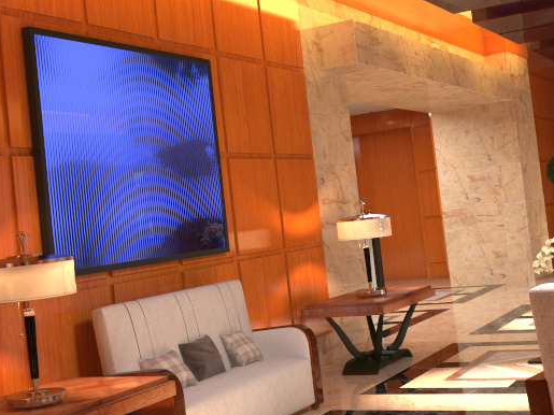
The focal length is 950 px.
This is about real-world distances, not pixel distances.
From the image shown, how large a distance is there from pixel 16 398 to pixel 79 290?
4.50 feet

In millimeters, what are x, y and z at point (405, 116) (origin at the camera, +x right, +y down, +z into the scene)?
(2238, -1595, 16729)

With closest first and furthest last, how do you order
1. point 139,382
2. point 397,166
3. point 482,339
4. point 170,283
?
point 139,382, point 170,283, point 482,339, point 397,166

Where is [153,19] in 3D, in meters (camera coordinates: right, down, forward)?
(-0.87, -1.32, 6.60)

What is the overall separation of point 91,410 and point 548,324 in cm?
201

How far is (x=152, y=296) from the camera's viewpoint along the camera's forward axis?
628cm

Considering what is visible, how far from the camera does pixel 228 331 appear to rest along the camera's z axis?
21.2ft

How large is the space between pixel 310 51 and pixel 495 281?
23.0ft

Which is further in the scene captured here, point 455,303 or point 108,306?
point 455,303

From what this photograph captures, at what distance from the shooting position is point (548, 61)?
19.1m

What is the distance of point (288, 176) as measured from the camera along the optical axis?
8.24 m

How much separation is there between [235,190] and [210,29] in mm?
1261

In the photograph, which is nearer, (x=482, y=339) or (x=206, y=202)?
(x=206, y=202)

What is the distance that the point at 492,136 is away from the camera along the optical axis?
14.7 metres

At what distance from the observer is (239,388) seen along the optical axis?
575 centimetres

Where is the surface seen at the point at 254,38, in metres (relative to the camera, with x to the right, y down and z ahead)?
(-0.19, -1.42, 7.93)

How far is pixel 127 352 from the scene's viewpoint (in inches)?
217

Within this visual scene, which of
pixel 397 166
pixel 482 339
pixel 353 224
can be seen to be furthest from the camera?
pixel 397 166

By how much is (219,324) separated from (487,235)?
9.17 meters

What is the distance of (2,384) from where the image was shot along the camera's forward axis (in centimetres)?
501

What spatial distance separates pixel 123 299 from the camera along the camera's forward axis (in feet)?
19.7

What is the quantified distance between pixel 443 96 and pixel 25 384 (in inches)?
349

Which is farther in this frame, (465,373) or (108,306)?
(465,373)
